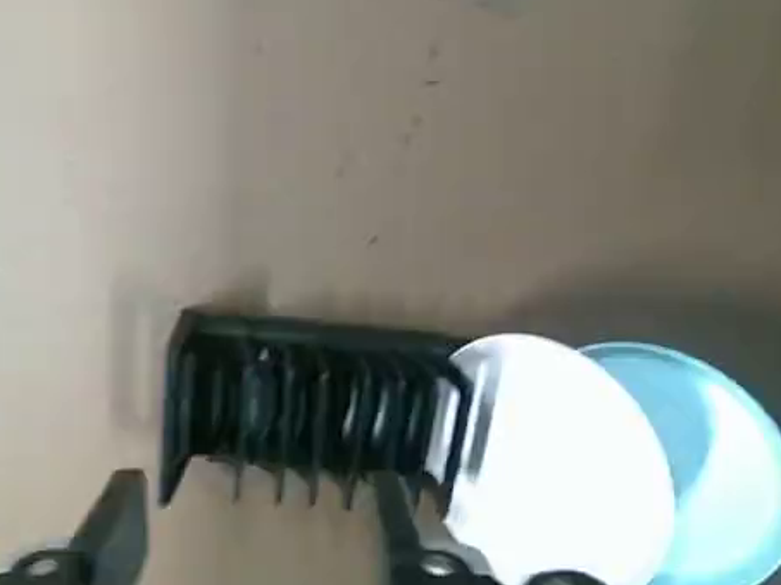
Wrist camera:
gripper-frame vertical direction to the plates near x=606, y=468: down
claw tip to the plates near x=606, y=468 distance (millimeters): 369
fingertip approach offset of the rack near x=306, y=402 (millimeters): 320
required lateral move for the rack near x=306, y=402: right
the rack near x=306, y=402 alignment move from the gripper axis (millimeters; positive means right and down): 14, 84
